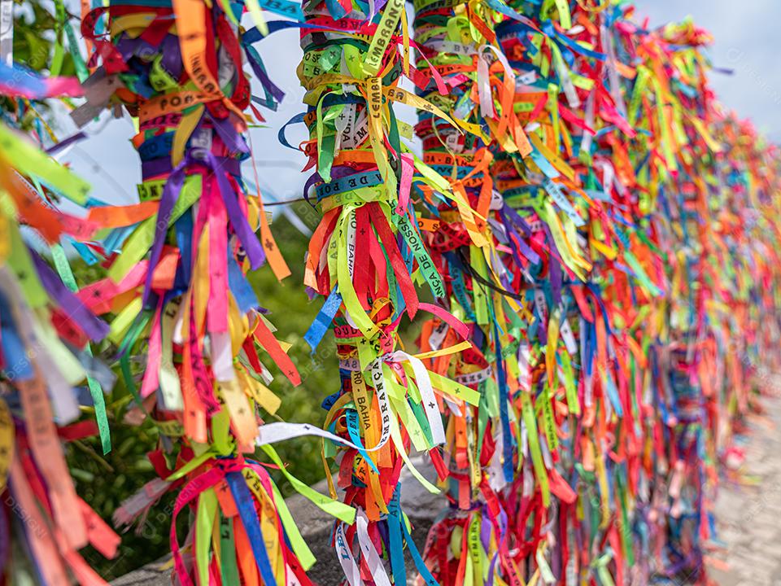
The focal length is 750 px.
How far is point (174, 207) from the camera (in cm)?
49.0
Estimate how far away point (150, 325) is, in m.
0.508
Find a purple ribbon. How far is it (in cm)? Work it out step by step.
Location: (69, 300)
Edge pixels: (28, 251), (102, 338)
Size in pixels = √((102 − 28)² + (338 − 251)²) = 114 px
True size ≈ 6.5 cm
Distance = focal length × true size ÷ size in pixels = 750 × 6.5 ÷ 114 = 42.8 cm
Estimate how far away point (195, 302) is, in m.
0.493
